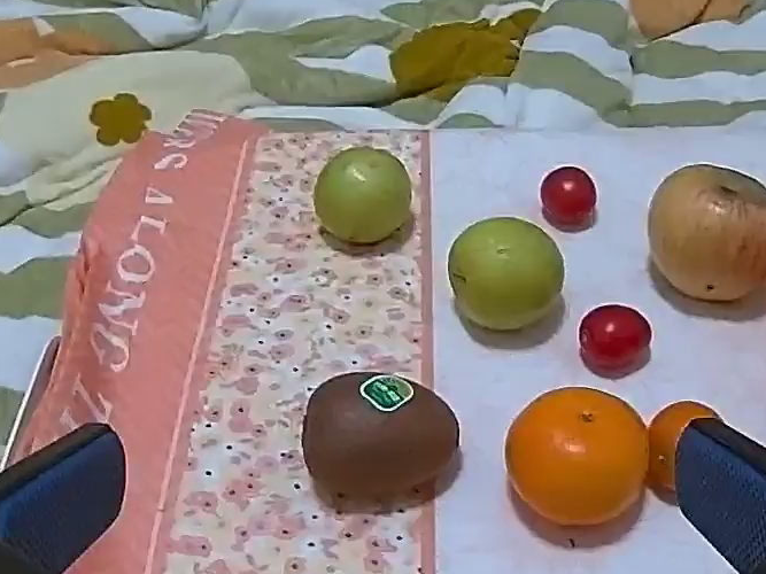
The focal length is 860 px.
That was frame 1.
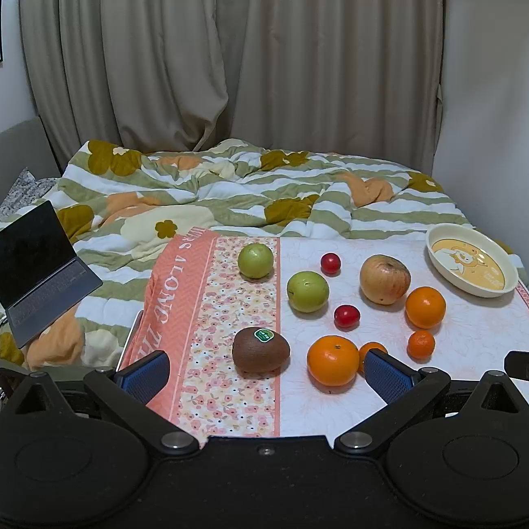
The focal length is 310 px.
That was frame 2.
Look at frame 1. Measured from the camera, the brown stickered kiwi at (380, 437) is 33 cm away.
